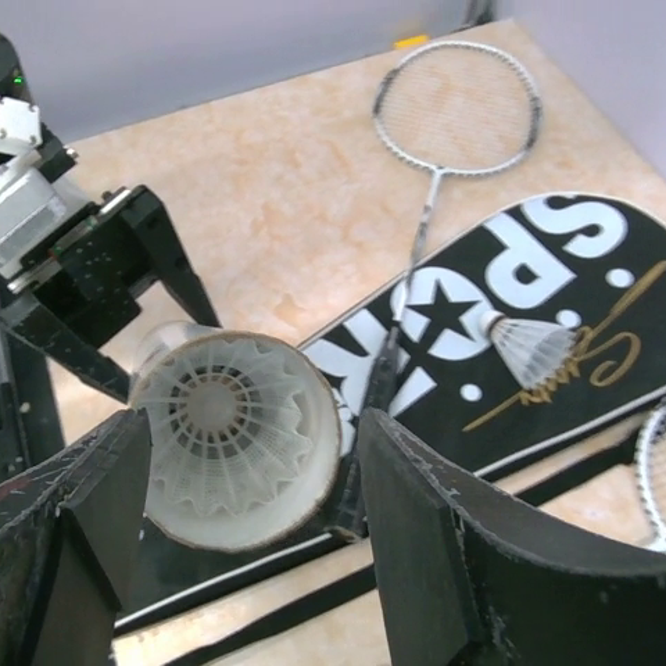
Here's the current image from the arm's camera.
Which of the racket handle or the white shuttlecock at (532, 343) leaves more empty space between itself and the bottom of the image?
the white shuttlecock

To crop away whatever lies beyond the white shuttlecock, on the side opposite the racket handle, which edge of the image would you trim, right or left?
right

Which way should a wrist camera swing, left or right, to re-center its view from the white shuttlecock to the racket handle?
left

